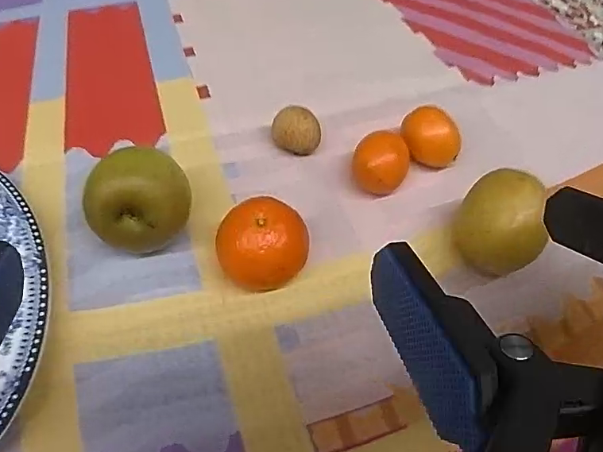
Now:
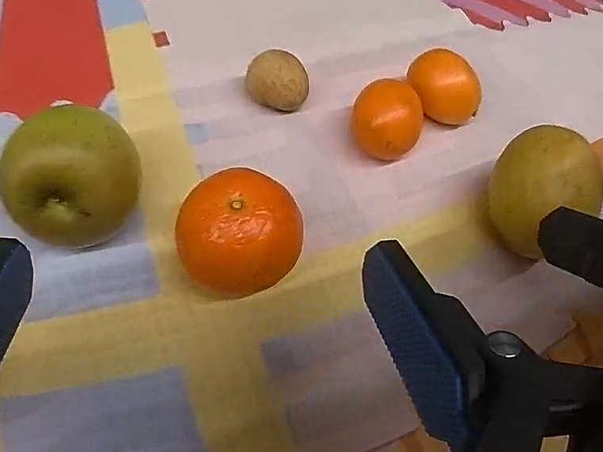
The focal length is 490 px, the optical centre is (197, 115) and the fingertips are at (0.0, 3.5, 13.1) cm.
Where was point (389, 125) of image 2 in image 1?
[381, 167]
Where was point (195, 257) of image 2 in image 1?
[229, 260]
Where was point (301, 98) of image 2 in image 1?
[314, 145]
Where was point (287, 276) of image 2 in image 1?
[297, 276]
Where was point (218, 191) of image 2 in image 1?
[248, 211]
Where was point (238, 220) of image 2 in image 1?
[262, 232]
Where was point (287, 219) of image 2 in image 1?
[298, 234]
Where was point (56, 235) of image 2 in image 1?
[125, 243]
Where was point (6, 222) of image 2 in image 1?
[86, 231]
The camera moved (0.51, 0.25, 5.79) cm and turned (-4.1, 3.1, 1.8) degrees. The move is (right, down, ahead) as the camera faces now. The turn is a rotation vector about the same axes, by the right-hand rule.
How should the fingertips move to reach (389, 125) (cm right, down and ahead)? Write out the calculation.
In image 1: (381, 167)
Lens distortion: small
With the camera's turn undone = (381, 167) rotated by (4.1, -3.1, -1.8) degrees = (352, 126)
Disparity in x = 352 - 389 = -37 px
Pixels from centre = 352 - 197 = 155 px
Depth = (focal length · move right - pixels from centre · move ahead) / disparity = (490 · 0.51 - 155 · 5.79) / (-37) = (249.9 - 897.45) / (-37) = -647.55 / (-37) = 17.5 cm
Right of the camera ≈ 7.3 cm
Down from the camera ≈ 0.4 cm
Offset = (right, down, depth) - fingertips = (7.3, 0.4, 17.5) - (0.0, 3.5, 13.1) = (7.3, -3.1, 4.4) cm
Between the fingers? no
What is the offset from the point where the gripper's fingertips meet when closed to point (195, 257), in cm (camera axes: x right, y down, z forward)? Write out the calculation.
In image 1: (229, 260)
Lens distortion: small
With the camera's turn undone = (229, 260) rotated by (4.1, -3.1, -1.8) degrees = (206, 222)
Disparity in y = 222 - 257 = -35 px
Pixels from centre = 222 - 115 = 107 px
Depth = (focal length · move down - pixels from centre · move ahead) / disparity = (490 · 0.25 - 107 · 5.79) / (-35) = (122.5 - 619.53) / (-35) = -497.03 / (-35) = 14.2 cm
Right of the camera = (x - centre x) · depth / focal length = (195 - 197) · 14.2 / 490 = -0.1 cm
Down from the camera = (y - centre y) · depth / focal length = (257 - 115) · 14.2 / 490 = 4.1 cm
Offset = (right, down, depth) - fingertips = (-0.1, 4.1, 14.2) - (0.0, 3.5, 13.1) = (-0.1, 0.6, 1.1) cm
Between the fingers? maybe
